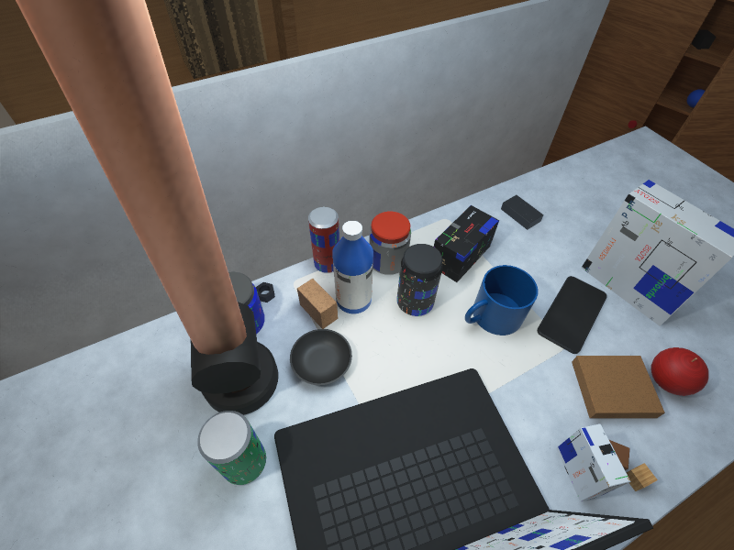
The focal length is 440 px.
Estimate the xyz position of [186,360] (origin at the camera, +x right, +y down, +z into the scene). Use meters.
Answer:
(-0.305, 0.145, 0.743)

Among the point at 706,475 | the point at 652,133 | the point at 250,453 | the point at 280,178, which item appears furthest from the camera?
the point at 652,133

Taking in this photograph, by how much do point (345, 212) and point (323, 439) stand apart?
719 mm

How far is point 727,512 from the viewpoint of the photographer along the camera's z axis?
1170 millimetres

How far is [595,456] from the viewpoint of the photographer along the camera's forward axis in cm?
56.6

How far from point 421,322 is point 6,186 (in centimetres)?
76.1

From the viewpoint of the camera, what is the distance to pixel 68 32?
25.9cm

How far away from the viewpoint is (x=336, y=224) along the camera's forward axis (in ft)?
2.511

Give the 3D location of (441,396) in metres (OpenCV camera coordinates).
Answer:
(0.119, 0.193, 0.697)

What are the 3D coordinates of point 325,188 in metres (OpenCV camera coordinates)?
(-0.108, -0.224, 1.131)

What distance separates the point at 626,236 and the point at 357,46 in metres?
0.631

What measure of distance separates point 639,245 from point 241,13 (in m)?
2.382

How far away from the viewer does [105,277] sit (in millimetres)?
995

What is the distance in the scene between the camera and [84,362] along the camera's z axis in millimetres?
739

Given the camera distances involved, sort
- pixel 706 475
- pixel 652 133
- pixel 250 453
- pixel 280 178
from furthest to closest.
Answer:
1. pixel 652 133
2. pixel 280 178
3. pixel 706 475
4. pixel 250 453

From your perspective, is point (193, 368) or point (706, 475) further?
point (706, 475)

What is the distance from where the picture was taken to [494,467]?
63.3cm

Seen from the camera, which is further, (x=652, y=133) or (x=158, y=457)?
(x=652, y=133)

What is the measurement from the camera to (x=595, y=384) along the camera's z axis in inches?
27.50

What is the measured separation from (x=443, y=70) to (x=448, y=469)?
87.5cm

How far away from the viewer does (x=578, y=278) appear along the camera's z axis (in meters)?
0.860

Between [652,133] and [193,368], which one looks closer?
[193,368]

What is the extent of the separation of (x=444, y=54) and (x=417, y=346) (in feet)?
2.251
